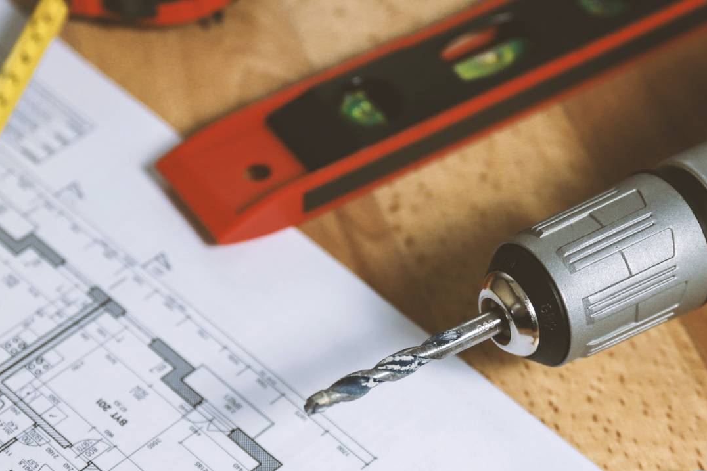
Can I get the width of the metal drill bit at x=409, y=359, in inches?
Maybe 0.3 in.
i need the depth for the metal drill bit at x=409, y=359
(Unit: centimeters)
Close to 38.3 cm.
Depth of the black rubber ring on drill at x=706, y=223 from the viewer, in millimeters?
391 mm from the camera.
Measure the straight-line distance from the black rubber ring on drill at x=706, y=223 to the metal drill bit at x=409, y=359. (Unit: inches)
roughly 3.7 in
